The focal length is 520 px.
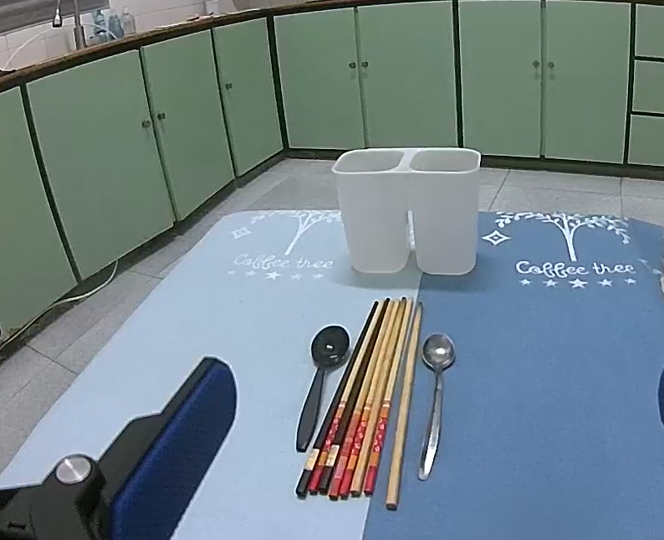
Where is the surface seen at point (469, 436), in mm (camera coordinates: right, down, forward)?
(97, 125, 358)

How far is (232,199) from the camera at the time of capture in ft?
7.424

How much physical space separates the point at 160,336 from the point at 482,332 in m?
0.332

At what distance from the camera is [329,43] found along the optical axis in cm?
223.8

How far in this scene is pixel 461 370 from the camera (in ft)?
1.382

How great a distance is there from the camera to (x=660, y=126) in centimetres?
170.2

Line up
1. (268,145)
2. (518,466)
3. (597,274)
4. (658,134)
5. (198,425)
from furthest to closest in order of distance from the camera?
(268,145)
(658,134)
(597,274)
(518,466)
(198,425)

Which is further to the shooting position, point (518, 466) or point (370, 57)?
point (370, 57)

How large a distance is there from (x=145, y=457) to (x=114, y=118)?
1809mm

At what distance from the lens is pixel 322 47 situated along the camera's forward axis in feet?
7.426

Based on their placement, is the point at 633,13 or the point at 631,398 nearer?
the point at 631,398

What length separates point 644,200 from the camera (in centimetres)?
169.0

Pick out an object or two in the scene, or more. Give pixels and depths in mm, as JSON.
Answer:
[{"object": "two-tone blue mat", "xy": [556, 427], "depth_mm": 345}, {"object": "white two-compartment holder", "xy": [399, 222], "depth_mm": 540}, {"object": "black spoon", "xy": [322, 381], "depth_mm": 429}, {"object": "metal spoon", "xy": [435, 402], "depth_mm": 387}]

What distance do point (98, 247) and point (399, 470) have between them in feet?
5.358

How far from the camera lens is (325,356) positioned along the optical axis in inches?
17.83

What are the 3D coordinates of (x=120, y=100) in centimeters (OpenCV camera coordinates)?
(-77.9, -56.5, 164.4)

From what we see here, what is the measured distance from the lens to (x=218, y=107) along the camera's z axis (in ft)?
6.963

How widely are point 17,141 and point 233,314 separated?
1.269 meters
